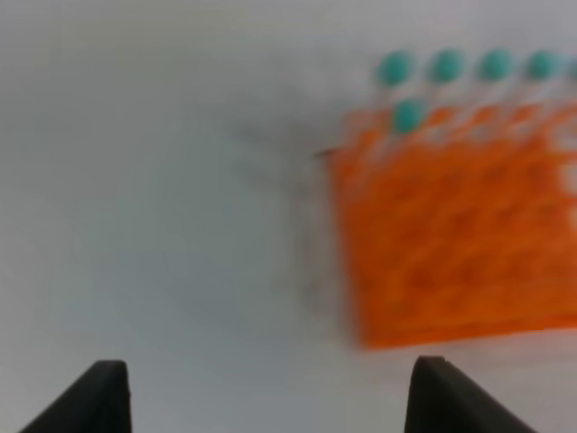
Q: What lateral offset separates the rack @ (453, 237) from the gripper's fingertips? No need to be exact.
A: Right 6 inches
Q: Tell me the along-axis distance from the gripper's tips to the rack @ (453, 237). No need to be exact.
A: 13 inches
